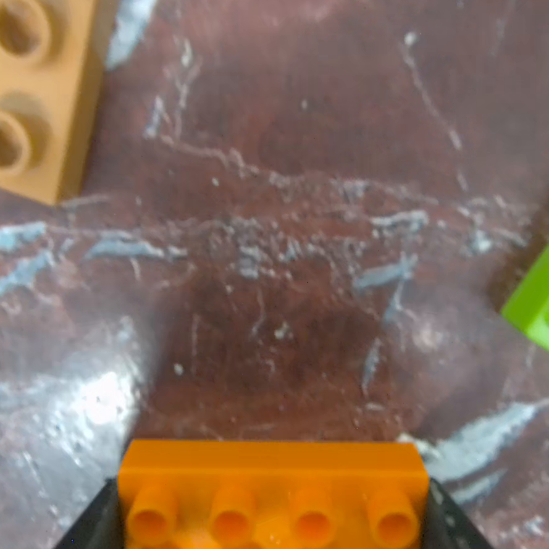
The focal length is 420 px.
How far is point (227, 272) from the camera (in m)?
0.084
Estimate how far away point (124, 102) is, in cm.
7.6
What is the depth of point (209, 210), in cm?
8.1
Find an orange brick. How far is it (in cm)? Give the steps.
Pixel: (251, 520)
Endpoints: (125, 525), (419, 529)
Size in the image = √((419 − 125)² + (529 − 525)²) = 294 px
Physical size ≈ 5.8 cm
Distance from the camera = focal length × physical size ÷ size in the image = 420 × 5.8 ÷ 294 = 8.3 cm
